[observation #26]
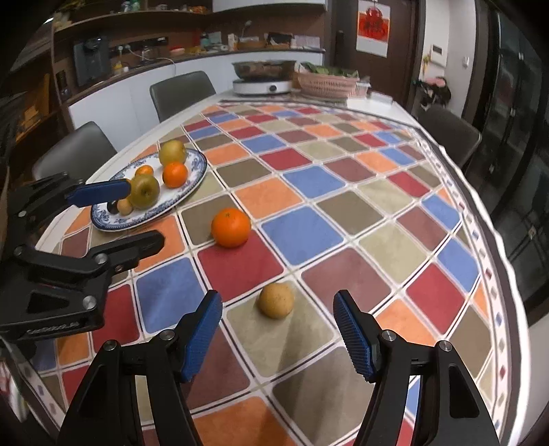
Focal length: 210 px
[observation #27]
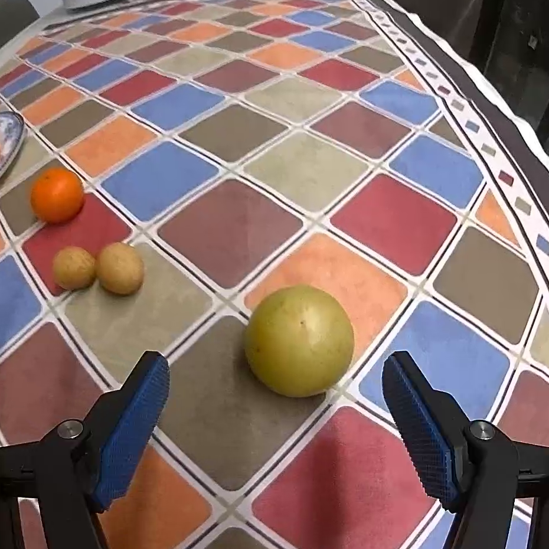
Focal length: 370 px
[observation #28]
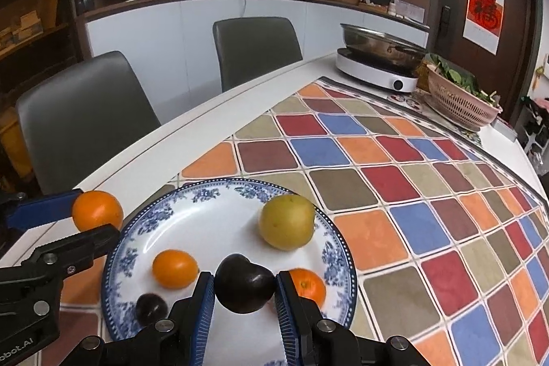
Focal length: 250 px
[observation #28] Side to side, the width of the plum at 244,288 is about 3 cm.
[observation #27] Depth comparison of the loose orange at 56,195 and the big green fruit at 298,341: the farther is the loose orange.
